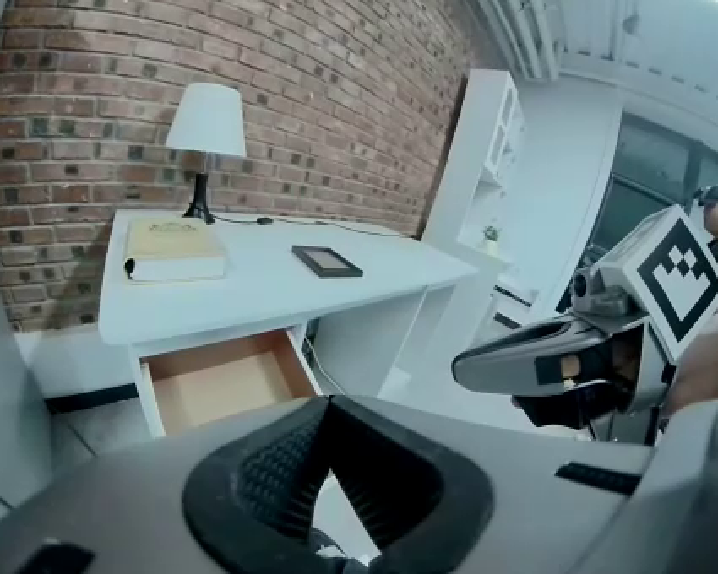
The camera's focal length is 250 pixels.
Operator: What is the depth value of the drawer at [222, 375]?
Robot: 475 millimeters
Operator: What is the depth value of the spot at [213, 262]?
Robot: 363 millimeters
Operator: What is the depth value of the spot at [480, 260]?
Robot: 1578 millimeters
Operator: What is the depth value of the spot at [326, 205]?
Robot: 1124 millimeters
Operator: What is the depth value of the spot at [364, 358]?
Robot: 1097 millimeters
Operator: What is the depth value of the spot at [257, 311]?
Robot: 339 millimeters
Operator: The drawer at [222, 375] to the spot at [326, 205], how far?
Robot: 874 millimeters
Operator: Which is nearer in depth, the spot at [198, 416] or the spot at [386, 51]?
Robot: the spot at [198, 416]
